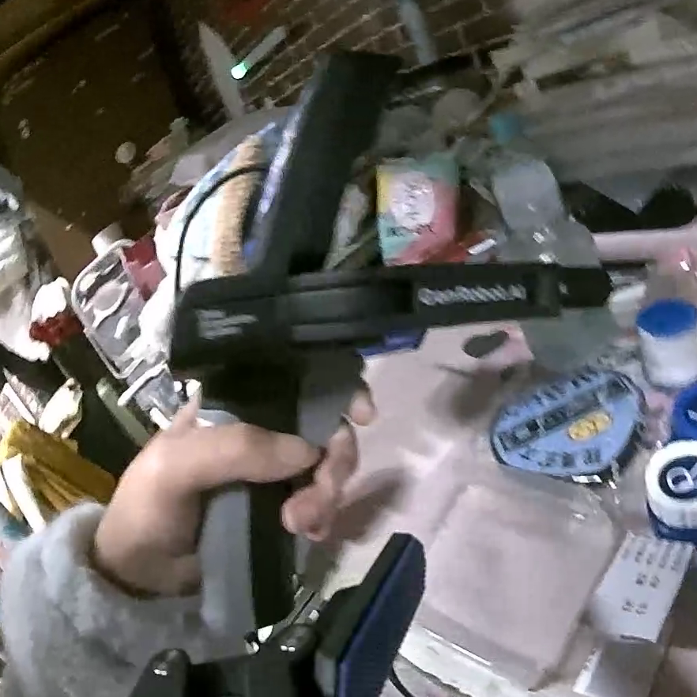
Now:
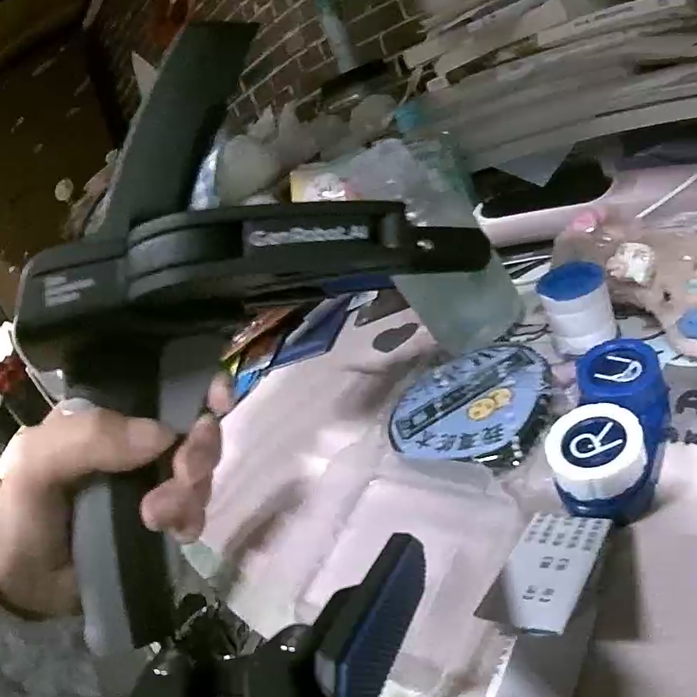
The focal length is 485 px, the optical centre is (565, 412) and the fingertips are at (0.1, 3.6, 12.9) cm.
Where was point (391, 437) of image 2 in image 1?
[493, 447]
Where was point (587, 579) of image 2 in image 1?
[674, 597]
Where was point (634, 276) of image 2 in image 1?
out of view
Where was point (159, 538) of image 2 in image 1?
[293, 538]
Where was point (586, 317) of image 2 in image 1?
[679, 353]
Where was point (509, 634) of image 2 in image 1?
[599, 637]
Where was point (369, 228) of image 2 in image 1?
[526, 289]
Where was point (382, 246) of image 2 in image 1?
[537, 306]
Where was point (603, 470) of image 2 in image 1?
[693, 503]
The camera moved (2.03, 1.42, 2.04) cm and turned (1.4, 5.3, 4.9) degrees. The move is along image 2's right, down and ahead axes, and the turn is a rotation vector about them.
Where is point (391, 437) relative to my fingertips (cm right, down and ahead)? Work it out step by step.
Match in image 1: (493, 447)
Lens distortion: too large to triangulate
Depth by eye ~ 18.3 cm
Right of the camera ~ -6.9 cm
Down from the camera ~ 1.0 cm
Offset = (right, down, depth) - fingertips = (-6.9, 1.0, 18.3) - (0.1, 3.6, 12.9) = (-7.0, -2.6, 5.4) cm
Would closing now pinch that exact spot? no
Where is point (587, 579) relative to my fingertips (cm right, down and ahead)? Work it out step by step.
Match in image 1: (674, 597)
Lens distortion: too large to triangulate
Depth by eye ~ 12.4 cm
Right of the camera ~ 0.6 cm
Down from the camera ~ 4.5 cm
Offset = (right, down, depth) - fingertips = (0.6, 4.5, 12.4) - (0.1, 3.6, 12.9) = (0.5, 0.9, -0.5) cm
Would closing now pinch that exact spot? yes
